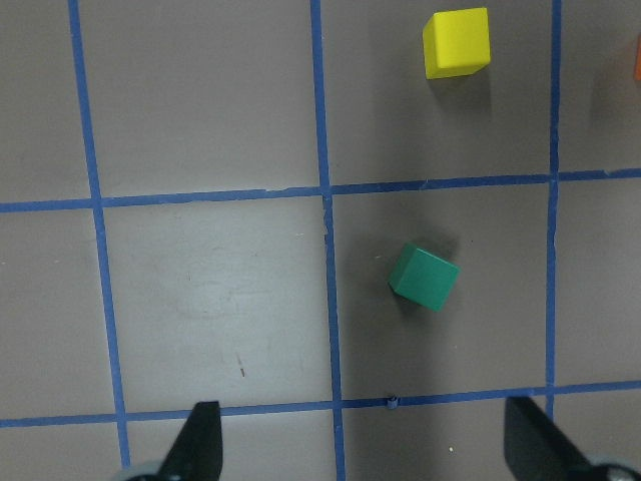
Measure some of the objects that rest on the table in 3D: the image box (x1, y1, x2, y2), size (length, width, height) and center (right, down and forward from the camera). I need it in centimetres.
1. yellow cube: [423, 8, 491, 79]; [5.4, 5.3, 5.1]; [12.8, -18.6, 44.6] cm
2. green cube: [389, 244, 460, 312]; [5.6, 5.1, 4.9]; [10.3, 3.5, 47.9] cm

